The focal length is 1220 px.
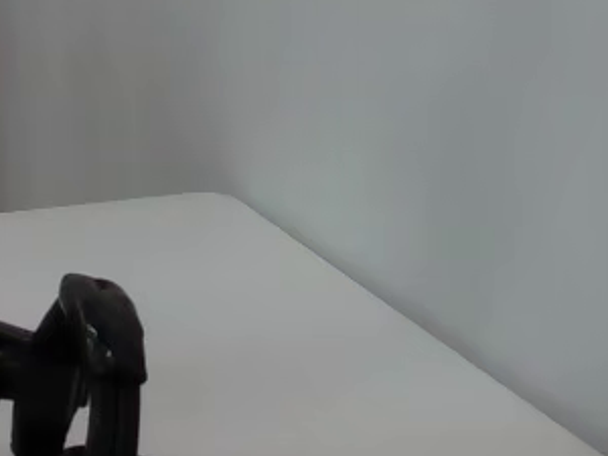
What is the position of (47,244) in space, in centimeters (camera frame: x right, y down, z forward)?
(-15.8, 1.0, 75.4)

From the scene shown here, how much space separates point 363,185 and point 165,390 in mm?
171

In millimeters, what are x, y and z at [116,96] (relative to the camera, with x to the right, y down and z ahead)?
(-145, -102, 948)

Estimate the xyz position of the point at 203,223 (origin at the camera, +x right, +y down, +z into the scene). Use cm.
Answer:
(-6.5, -0.3, 79.3)

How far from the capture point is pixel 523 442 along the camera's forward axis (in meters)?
0.564

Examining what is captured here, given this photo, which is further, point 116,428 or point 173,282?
point 173,282

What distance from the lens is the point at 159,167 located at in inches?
35.70

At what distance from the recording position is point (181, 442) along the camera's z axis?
1.807 feet

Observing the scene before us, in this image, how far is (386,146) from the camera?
26.11 inches

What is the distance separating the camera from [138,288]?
697 millimetres

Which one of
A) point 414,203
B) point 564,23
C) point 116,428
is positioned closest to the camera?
point 116,428

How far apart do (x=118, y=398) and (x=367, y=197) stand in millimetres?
361

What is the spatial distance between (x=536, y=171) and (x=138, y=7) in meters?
0.416

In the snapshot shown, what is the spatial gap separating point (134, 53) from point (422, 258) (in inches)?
13.68

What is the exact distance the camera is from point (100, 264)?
2.389ft

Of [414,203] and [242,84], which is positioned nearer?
[414,203]

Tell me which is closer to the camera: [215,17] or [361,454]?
[361,454]

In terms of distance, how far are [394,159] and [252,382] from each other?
14.6 cm

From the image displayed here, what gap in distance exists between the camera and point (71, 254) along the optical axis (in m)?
0.739

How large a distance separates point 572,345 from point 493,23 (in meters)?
0.154

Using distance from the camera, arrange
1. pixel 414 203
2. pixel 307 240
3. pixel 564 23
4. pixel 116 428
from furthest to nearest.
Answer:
1. pixel 307 240
2. pixel 414 203
3. pixel 564 23
4. pixel 116 428

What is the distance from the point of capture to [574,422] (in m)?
0.576

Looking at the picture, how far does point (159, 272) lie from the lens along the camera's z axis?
71.9 cm
